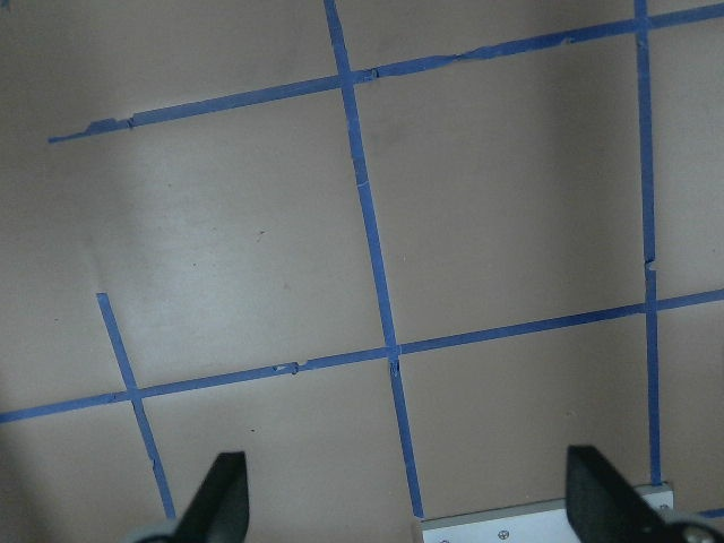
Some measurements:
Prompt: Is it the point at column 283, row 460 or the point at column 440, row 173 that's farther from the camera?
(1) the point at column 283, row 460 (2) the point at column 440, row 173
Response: (1)

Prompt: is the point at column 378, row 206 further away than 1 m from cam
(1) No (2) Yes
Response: (1)

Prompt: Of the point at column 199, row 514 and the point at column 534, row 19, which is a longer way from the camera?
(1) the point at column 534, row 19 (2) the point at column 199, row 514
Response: (1)

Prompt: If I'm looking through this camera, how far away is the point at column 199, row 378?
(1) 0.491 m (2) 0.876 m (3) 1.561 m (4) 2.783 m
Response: (1)

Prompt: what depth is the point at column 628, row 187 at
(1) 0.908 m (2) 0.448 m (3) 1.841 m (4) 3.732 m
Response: (2)

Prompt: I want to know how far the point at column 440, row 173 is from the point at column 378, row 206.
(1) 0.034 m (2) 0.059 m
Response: (2)

